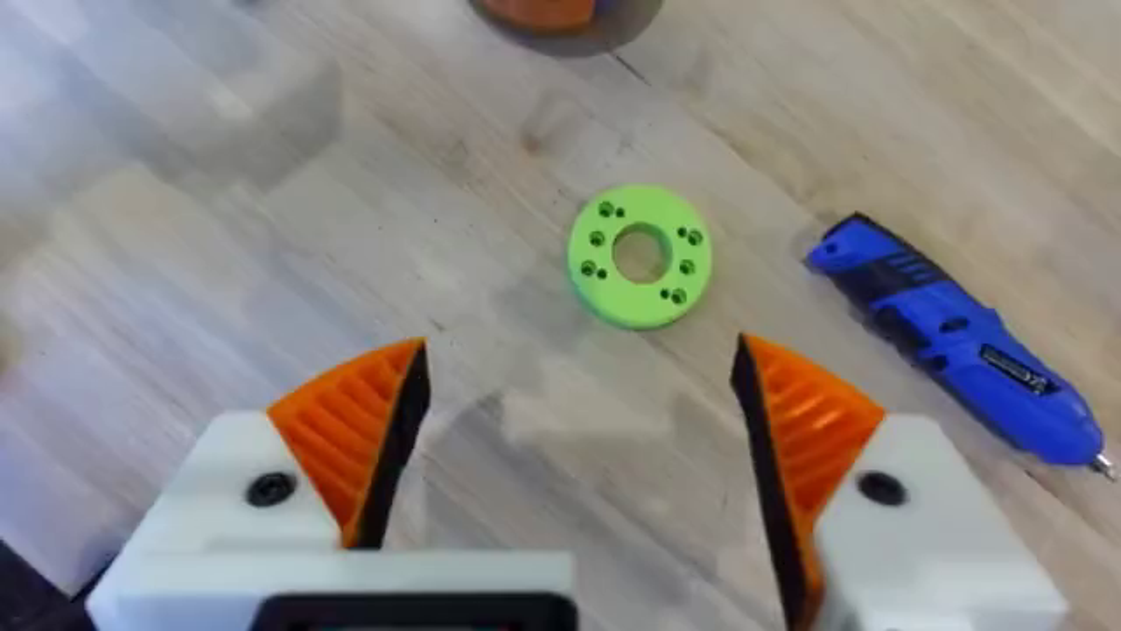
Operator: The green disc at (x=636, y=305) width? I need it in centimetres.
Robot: My estimate is 8.8 cm.
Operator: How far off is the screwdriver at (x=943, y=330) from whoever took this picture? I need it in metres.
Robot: Depth: 0.378 m.
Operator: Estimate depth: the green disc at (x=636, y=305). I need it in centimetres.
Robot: The depth is 38.4 cm.
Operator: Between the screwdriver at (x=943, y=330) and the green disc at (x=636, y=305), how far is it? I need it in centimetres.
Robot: roughly 18.1 cm
